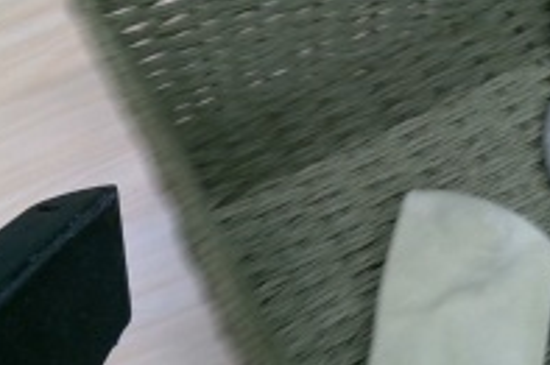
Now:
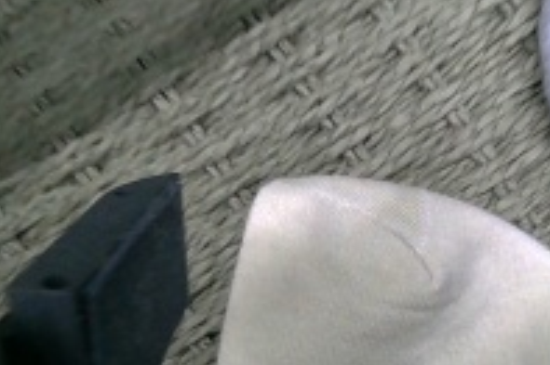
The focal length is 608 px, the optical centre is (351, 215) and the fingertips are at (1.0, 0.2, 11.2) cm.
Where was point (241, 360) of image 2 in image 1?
[395, 274]
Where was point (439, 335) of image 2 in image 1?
[494, 272]
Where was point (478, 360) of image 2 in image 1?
[513, 289]
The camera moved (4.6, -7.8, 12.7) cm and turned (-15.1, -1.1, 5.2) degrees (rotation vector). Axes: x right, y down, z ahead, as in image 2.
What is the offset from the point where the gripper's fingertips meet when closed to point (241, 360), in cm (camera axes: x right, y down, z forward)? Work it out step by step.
Same point in image 1: (395, 274)
Lens distortion: small
With the camera's turn undone = (395, 274) rotated by (15.1, 1.1, -5.2) degrees = (405, 108)
Disparity in y = 108 - 360 = -252 px
Pixels from centre = 108 - 215 = -107 px
Depth = (focal length × move down - pixels from centre × move ahead) / disparity = (608 × (-7.8) - (-107) × 12.7) / (-252) = (-4742.4 - (-1358.9)) / (-252) = -3383.5 / (-252) = 13.4 cm
Right of the camera = (x - centre x) × depth / focal length = (241 - 351) × 13.4 / 608 = -2.4 cm
Down from the camera = (y - centre y) × depth / focal length = (360 - 215) × 13.4 / 608 = 3.2 cm
Offset = (right, down, depth) - fingertips = (-2.4, 3.2, 13.4) - (1.0, 0.2, 11.2) = (-3.4, 3.0, 2.2) cm
Would the fingertips close on that exact spot? no
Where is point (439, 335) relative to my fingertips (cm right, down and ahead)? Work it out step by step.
Same point in image 1: (494, 272)
Lens distortion: small
With the camera's turn undone = (494, 272) rotated by (15.1, 1.1, -5.2) degrees = (506, 97)
Disparity in y = 97 - 335 = -238 px
Pixels from centre = 97 - 215 = -118 px
Depth = (focal length × move down - pixels from centre × move ahead) / disparity = (608 × (-7.8) - (-118) × 12.7) / (-238) = (-4742.4 - (-1498.6)) / (-238) = -3243.8 / (-238) = 13.6 cm
Right of the camera = (x - centre x) × depth / focal length = (439 - 351) × 13.6 / 608 = 2.0 cm
Down from the camera = (y - centre y) × depth / focal length = (335 - 215) × 13.6 / 608 = 2.7 cm
Offset = (right, down, depth) - fingertips = (2.0, 2.7, 13.6) - (1.0, 0.2, 11.2) = (1.0, 2.5, 2.4) cm
Would the fingertips close on that exact spot? no
